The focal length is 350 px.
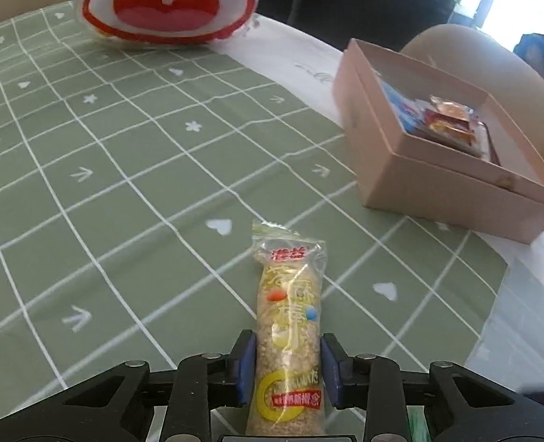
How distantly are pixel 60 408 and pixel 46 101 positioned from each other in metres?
0.31

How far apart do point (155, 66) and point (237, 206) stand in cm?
22.5

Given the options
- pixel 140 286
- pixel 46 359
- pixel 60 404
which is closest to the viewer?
pixel 60 404

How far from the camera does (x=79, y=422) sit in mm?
58

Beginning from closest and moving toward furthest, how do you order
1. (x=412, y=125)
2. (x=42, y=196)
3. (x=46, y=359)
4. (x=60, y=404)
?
(x=60, y=404) → (x=46, y=359) → (x=42, y=196) → (x=412, y=125)

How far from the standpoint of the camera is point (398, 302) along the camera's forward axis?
20.0 centimetres

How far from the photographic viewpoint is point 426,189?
9.34 inches

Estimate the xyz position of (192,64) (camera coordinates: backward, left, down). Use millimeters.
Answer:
(-355, 89, -176)

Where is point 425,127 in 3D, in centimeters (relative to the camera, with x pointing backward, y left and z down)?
(-27.7, -13.2, -8.4)

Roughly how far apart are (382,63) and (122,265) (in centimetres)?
33.2

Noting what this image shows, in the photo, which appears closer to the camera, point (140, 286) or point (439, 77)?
point (140, 286)

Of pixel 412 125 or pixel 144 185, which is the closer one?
pixel 144 185

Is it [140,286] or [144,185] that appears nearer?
[140,286]

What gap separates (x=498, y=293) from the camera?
22.7 centimetres

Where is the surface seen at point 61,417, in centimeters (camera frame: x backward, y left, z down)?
(-5.9, 4.8, 4.2)

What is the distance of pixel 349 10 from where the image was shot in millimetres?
1866

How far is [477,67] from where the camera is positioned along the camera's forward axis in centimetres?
59.1

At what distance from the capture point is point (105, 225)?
193mm

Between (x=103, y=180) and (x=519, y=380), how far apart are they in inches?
12.55

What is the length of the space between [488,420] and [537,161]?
33.7 centimetres

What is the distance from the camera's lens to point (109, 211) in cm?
20.1

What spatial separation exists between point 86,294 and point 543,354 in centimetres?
31.9

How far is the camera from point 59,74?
306 millimetres
